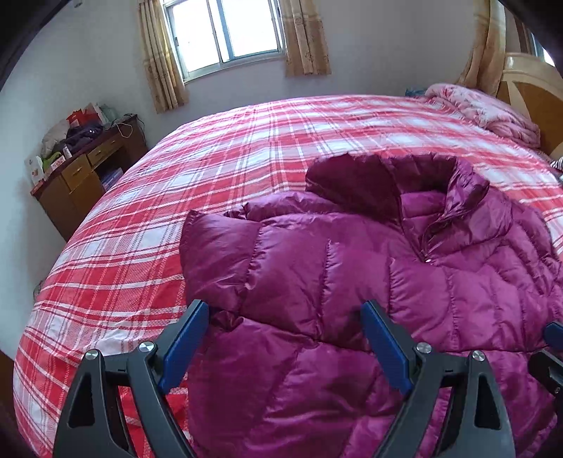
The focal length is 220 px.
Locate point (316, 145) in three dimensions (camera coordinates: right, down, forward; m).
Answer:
(0.068, -0.196, 0.407)

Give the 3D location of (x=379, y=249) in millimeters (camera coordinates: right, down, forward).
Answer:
(85, 6, 180)

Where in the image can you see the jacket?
[352, 282]

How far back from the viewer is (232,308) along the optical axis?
125mm

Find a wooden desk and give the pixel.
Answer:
[88, 169]

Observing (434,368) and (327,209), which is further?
(327,209)

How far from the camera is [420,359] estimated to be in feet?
0.201

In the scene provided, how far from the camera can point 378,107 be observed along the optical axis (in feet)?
2.079

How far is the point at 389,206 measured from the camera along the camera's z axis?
196 mm

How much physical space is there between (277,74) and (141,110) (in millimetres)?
1336

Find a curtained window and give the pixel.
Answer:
[229,31]

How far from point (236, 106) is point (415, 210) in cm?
187.6

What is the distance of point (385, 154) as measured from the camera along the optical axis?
1.130ft

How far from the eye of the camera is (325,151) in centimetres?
37.9

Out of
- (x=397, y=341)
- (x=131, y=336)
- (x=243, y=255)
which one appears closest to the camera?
(x=397, y=341)

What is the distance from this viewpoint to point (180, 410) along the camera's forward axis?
0.397 ft

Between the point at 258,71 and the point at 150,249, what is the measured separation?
1.814 m

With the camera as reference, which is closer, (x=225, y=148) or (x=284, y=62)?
(x=225, y=148)

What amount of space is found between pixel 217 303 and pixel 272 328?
37 millimetres

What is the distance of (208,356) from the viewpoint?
0.374ft
